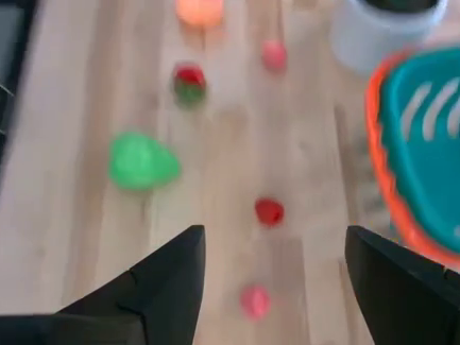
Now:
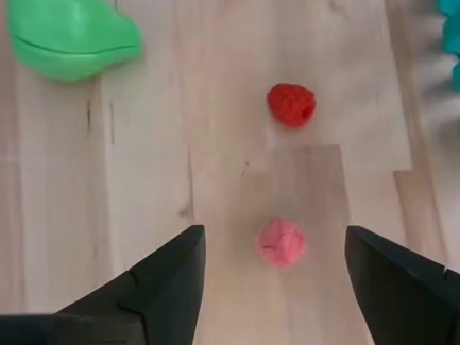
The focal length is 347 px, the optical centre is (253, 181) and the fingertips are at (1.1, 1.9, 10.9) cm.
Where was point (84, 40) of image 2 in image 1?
[146, 169]
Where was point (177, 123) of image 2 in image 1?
[197, 219]
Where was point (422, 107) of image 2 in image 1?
[363, 215]
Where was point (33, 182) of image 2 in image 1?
[105, 248]
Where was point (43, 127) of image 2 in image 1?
[116, 216]
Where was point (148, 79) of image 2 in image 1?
[182, 191]
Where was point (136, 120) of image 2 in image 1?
[171, 216]
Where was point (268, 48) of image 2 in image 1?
[258, 173]
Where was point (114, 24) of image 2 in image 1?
[165, 160]
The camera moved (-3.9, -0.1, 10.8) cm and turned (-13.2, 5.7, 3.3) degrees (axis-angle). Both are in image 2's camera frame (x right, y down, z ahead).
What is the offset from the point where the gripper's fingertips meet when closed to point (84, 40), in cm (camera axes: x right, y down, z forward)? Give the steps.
Match in image 1: (146, 169)
Lens distortion: small
Corrected for the turn = (146, 169) rotated by (13.2, -5.7, -3.3) degrees = (99, 93)
Disparity in y = 93 - 40 = 53 px
Pixels from centre = 93 - 181 = -88 px
Depth = (focal length · move down - pixels from centre · move ahead) / disparity = (347 · (-0.1) - (-88) · 10.8) / 53 = (-34.7 - (-950.4)) / 53 = 915.7 / 53 = 17.3 cm
Right of the camera = (x - centre x) · depth / focal length = (84 - 253) · 17.3 / 347 = -8.4 cm
Down from the camera = (y - centre y) · depth / focal length = (40 - 181) · 17.3 / 347 = -7.0 cm
From the fingertips = (right, down, depth) - fingertips = (-8.4, -7.0, 17.3) - (1.1, 1.9, 10.9) = (-9.5, -8.9, 6.4) cm
Between the fingers? no
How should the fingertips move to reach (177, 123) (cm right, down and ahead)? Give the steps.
Match in image 1: (197, 219)
Lens distortion: small
Corrected for the turn = (197, 219) rotated by (13.2, -5.7, -3.3) degrees = (161, 143)
Disparity in y = 143 - 123 = 20 px
Pixels from centre = 143 - 181 = -38 px
Depth = (focal length · move down - pixels from centre · move ahead) / disparity = (347 · (-0.1) - (-38) · 10.8) / 20 = (-34.7 - (-410.4)) / 20 = 375.7 / 20 = 18.8 cm
Right of the camera = (x - centre x) · depth / focal length = (177 - 253) · 18.8 / 347 = -4.1 cm
Down from the camera = (y - centre y) · depth / focal length = (123 - 181) · 18.8 / 347 = -3.1 cm
From the fingertips = (right, down, depth) - fingertips = (-4.1, -3.1, 18.8) - (1.1, 1.9, 10.9) = (-5.2, -5.0, 7.9) cm
Between the fingers? no
